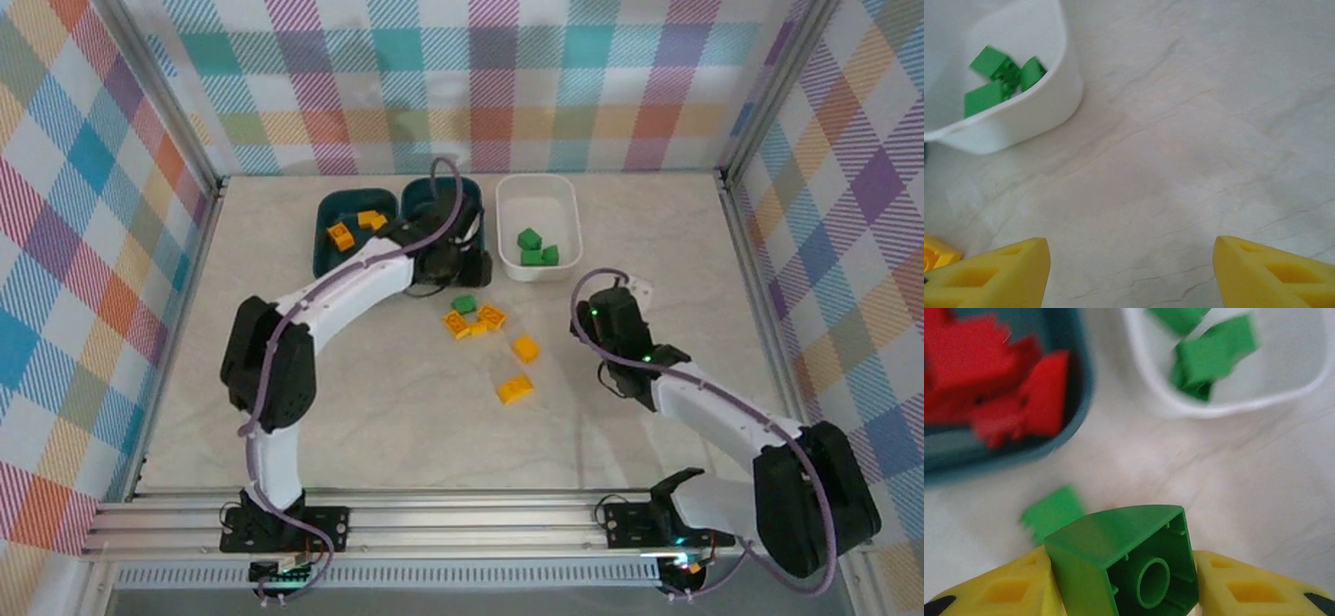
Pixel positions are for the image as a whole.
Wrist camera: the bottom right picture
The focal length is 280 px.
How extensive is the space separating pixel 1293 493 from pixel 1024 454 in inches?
9.92

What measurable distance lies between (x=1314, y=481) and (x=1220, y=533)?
0.391 ft

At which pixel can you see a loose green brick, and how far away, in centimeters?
(1053, 513), 19.6 centimeters

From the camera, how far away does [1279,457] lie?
270 millimetres

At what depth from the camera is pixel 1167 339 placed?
0.241 meters

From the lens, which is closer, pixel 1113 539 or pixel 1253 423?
pixel 1113 539

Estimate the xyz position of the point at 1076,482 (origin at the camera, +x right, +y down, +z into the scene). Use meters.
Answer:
(-0.041, 0.016, 0.217)

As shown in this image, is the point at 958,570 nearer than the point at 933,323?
No

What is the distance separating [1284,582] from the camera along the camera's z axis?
0.067 m

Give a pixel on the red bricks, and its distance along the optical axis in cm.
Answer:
[975, 367], 14.8 cm

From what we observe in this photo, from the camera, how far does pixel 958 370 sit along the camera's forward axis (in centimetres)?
14.6

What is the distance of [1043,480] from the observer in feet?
0.689

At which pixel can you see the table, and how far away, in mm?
[1273,502], 265 mm

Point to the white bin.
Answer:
[1137,382]

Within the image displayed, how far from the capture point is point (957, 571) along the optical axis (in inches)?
7.54

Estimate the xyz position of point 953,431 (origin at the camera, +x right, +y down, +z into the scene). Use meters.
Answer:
(-0.123, -0.021, 0.192)

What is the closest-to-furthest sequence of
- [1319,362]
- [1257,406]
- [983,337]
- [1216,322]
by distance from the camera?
[983,337] < [1257,406] < [1319,362] < [1216,322]

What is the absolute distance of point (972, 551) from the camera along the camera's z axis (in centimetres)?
19.5

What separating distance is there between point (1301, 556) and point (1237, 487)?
0.098 m

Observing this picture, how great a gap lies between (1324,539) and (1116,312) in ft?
0.964

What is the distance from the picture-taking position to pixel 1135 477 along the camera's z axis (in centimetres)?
23.0
